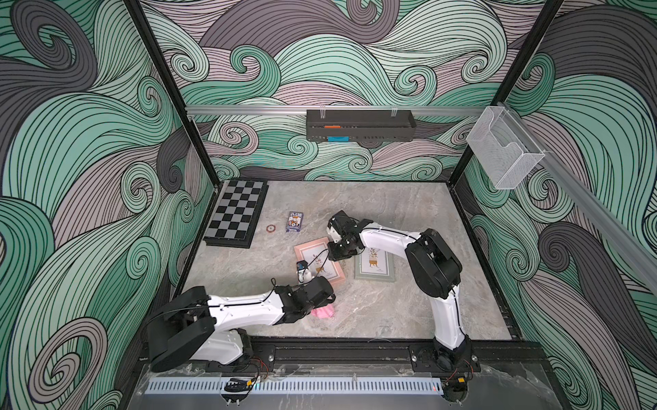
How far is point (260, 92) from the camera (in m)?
0.94
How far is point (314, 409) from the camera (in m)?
0.68
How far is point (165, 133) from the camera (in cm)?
88.5
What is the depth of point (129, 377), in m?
0.72
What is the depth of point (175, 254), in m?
0.95
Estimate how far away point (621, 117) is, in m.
0.57
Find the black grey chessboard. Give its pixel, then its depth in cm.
(232, 221), 103.8 cm
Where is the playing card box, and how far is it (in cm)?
(294, 224), 105.1 cm
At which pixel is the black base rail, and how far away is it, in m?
(265, 356), 0.749 m
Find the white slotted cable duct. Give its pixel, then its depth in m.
(196, 388), 0.704 m
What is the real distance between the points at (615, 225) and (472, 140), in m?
0.53
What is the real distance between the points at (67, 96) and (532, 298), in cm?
138.2
